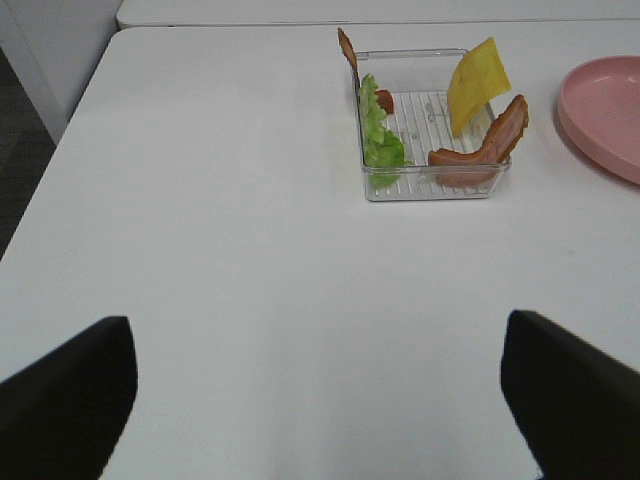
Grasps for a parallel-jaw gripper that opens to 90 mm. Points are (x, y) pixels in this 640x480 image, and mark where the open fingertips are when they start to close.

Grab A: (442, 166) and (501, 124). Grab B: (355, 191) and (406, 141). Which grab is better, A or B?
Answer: B

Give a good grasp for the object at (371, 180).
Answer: [[344, 179], [412, 142]]

